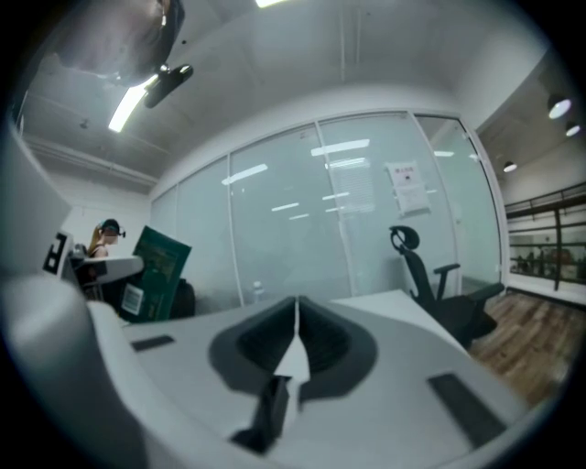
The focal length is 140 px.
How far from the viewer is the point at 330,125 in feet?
3.922

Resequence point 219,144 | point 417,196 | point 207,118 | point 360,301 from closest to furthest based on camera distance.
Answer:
point 360,301 → point 417,196 → point 219,144 → point 207,118

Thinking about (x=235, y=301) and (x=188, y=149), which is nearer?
(x=235, y=301)

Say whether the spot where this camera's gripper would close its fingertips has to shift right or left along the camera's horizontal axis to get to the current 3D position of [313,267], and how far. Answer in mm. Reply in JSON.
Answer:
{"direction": "right", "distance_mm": 154}

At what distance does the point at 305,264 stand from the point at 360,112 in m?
1.661

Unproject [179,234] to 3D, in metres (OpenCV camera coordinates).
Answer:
(-1.705, 0.024, 1.660)

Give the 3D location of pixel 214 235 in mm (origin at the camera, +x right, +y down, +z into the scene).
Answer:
(-948, 40, 1457)

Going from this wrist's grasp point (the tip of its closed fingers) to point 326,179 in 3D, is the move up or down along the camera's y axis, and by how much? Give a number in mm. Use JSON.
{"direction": "up", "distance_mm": 523}

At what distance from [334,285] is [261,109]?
89.46 inches

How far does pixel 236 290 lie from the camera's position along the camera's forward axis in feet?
4.387

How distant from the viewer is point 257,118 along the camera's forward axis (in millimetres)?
1453

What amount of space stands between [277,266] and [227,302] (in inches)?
31.25

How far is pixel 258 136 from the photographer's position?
1.422 metres

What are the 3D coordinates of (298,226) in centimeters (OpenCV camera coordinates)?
(2.3, -5.1, 120.6)

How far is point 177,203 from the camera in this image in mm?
1739

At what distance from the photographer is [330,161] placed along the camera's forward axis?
117.3 cm

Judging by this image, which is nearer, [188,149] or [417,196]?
[417,196]

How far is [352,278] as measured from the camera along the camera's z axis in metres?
1.056

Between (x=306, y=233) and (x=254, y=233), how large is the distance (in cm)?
52.1

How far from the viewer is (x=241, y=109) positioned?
1547 millimetres

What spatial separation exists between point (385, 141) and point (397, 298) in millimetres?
1347

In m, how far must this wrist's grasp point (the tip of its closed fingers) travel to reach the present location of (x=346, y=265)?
1.083

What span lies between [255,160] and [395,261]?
1680 mm

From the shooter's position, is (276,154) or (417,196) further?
(276,154)

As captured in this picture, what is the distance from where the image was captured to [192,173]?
5.469 ft

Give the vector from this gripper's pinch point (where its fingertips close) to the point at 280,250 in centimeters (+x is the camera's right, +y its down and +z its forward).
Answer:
(-13.6, 11.2, 113.0)

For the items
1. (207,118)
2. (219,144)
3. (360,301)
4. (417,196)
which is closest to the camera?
(360,301)
